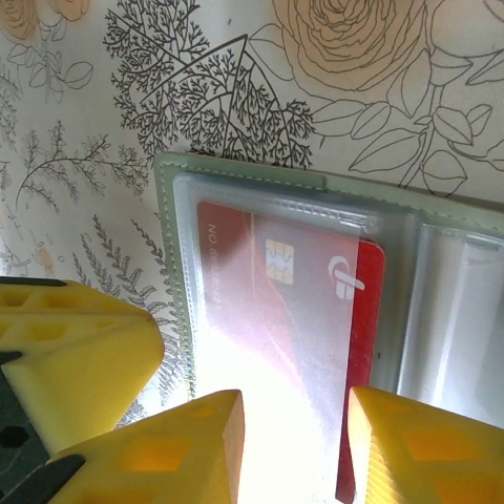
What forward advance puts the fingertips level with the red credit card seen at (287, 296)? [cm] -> Roughly 2.0 centimetres ahead of the tips.
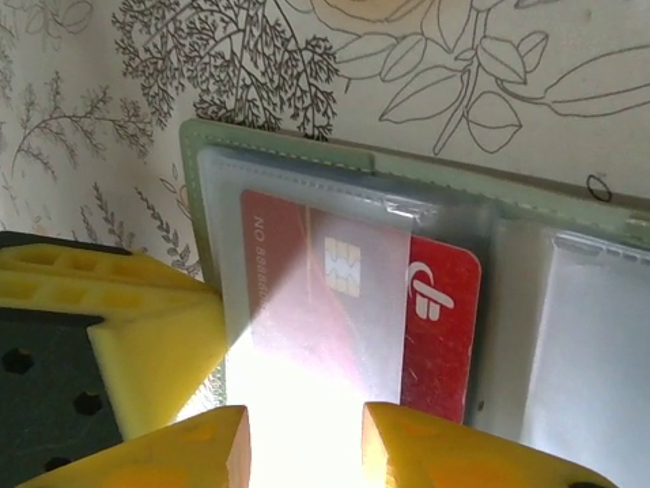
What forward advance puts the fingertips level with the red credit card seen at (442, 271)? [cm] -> Roughly 0.9 centimetres ahead of the tips.
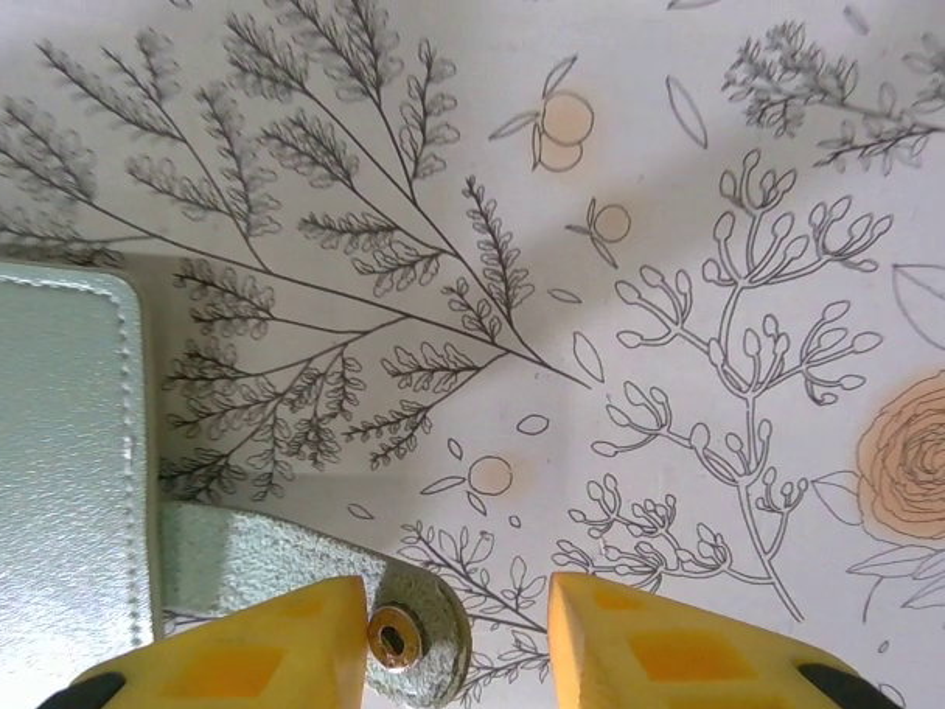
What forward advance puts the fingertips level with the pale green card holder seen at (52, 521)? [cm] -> Roughly 2.6 centimetres ahead of the tips.
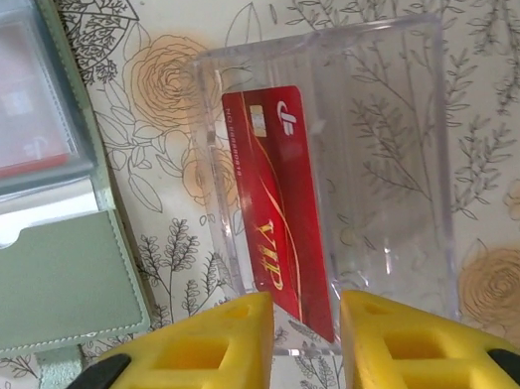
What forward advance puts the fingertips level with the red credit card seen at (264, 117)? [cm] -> Roughly 5.4 centimetres ahead of the tips.
